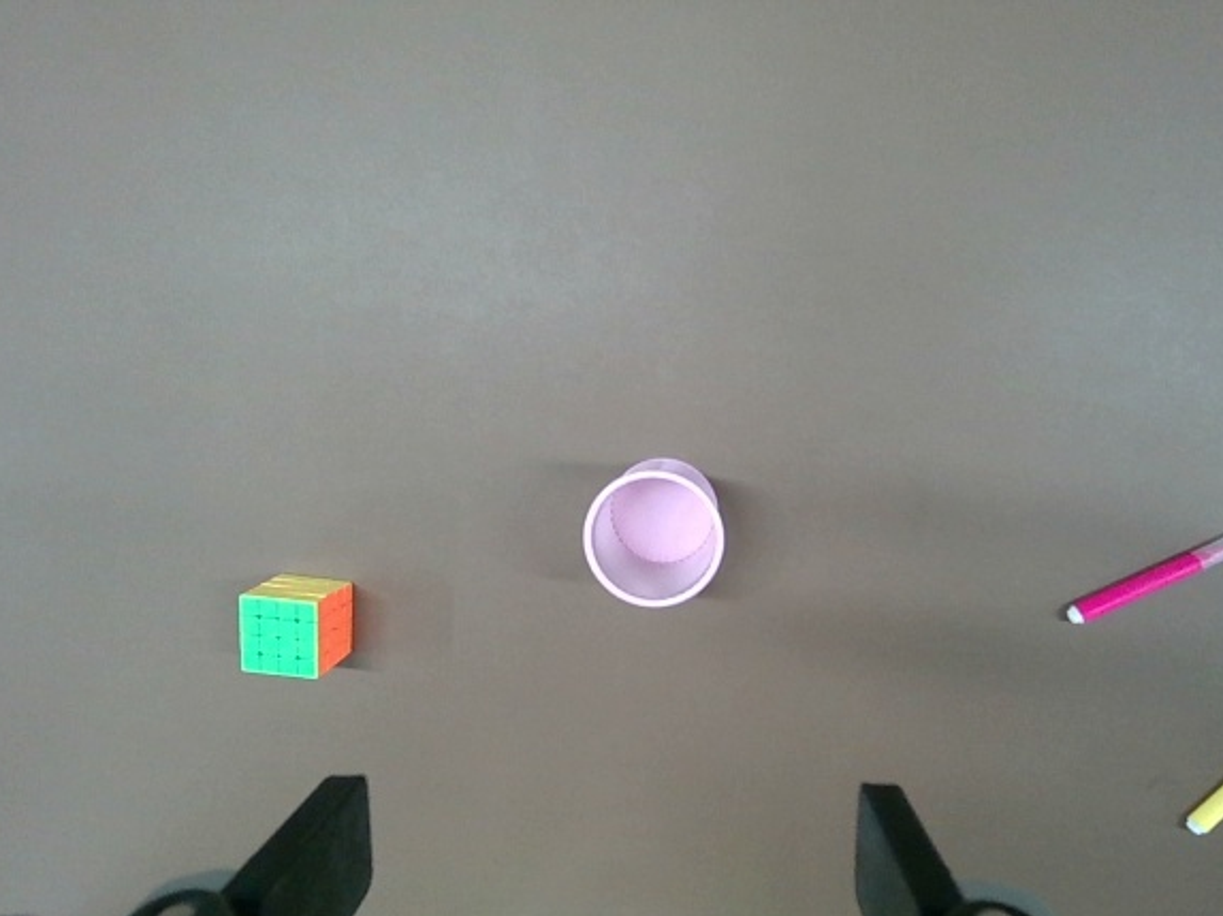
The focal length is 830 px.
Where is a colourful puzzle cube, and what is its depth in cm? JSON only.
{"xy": [291, 618], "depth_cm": 59.4}
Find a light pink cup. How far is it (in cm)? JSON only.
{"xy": [652, 524], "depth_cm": 61.9}
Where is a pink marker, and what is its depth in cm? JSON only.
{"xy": [1221, 549], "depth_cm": 59.9}
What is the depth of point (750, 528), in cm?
62.1
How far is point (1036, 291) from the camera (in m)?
0.576
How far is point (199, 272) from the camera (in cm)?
61.0
